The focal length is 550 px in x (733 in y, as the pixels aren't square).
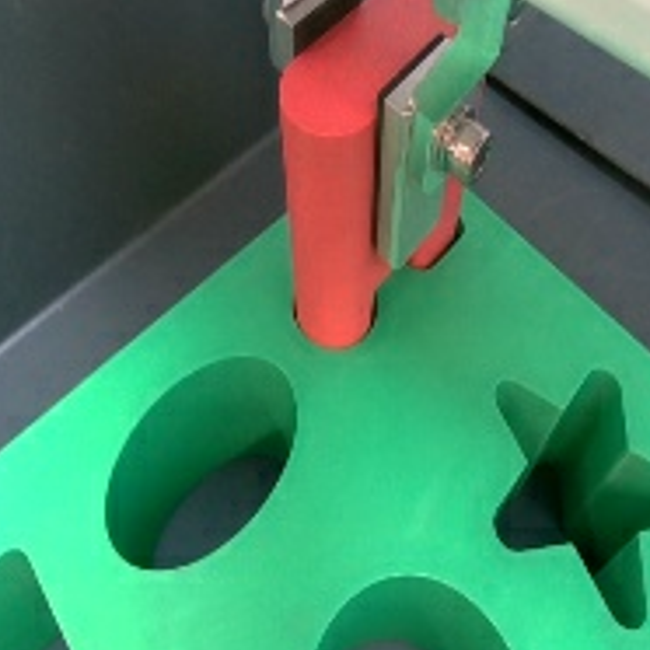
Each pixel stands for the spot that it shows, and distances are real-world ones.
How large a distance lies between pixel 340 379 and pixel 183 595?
0.195ft

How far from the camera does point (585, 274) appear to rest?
24.6 cm

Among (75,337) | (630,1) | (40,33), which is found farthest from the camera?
(75,337)

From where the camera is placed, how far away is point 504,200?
0.870 ft

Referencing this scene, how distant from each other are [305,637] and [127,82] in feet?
0.575

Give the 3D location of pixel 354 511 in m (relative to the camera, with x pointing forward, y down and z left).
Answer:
(0.140, 0.036, -0.008)

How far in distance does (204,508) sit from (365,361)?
0.238 feet

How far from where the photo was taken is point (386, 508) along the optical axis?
0.141 meters

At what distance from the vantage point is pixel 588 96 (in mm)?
274

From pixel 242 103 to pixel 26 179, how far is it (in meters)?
0.100

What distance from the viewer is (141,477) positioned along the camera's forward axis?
0.159 meters

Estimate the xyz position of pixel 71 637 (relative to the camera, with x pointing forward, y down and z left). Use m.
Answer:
(0.126, 0.054, 0.058)

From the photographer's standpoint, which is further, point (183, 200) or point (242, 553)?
point (183, 200)

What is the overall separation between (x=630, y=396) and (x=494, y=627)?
7.1 centimetres

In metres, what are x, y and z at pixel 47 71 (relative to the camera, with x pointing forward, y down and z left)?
(0.198, -0.070, 0.102)

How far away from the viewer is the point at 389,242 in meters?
0.129

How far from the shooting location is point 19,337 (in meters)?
0.220

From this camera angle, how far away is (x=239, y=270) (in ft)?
0.574

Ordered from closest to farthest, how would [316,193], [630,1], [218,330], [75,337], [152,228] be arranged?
[630,1], [316,193], [218,330], [75,337], [152,228]

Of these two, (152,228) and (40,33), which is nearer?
(40,33)

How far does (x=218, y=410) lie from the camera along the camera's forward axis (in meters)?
0.174

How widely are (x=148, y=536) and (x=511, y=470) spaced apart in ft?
0.362
